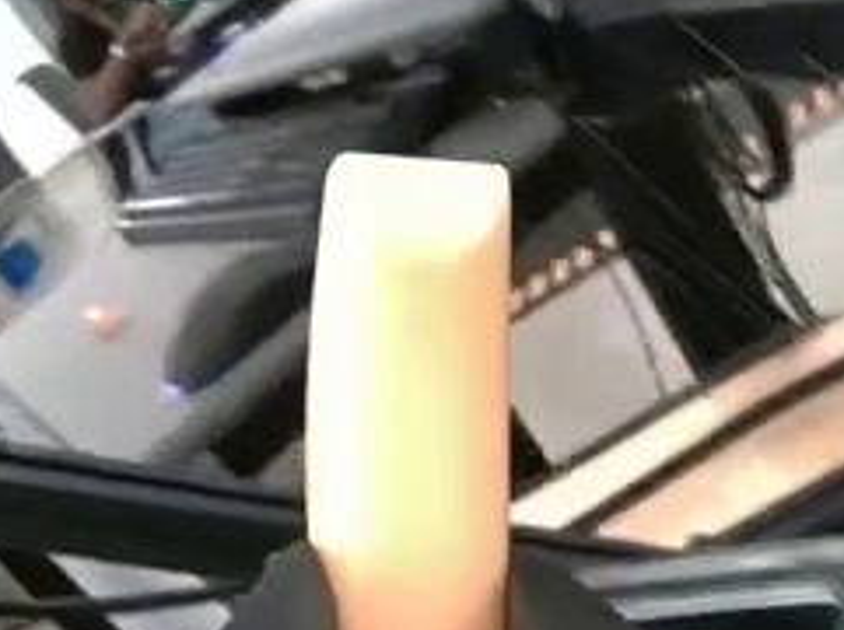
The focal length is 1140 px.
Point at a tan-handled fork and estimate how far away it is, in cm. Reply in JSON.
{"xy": [407, 484], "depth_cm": 9.5}
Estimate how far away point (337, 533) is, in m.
0.097
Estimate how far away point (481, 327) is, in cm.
9.6
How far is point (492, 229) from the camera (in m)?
0.097
